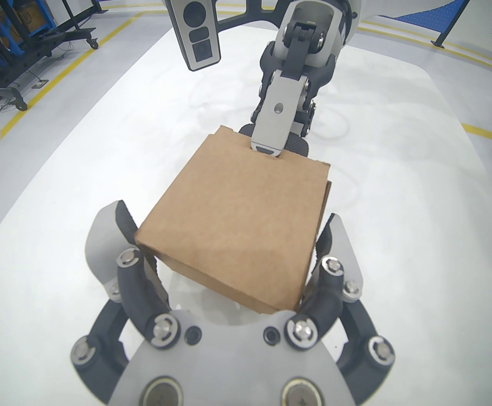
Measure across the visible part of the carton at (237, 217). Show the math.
True size ~ 8.4 cm
Edges: (165, 192), (314, 245)
Size in the image = sqrt((314 - 165)**2 + (245 - 192)**2) = 158 px
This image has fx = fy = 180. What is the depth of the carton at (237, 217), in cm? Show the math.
Depth = focal length * true size / size in the image = 180 * 8.4 / 158 = 9.6 cm
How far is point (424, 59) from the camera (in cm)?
171.9
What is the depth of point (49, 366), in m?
0.12
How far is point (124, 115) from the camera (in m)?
0.25
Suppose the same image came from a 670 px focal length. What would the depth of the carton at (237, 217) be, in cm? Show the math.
Depth = focal length * true size / size in the image = 670 * 8.4 / 158 = 35.6 cm
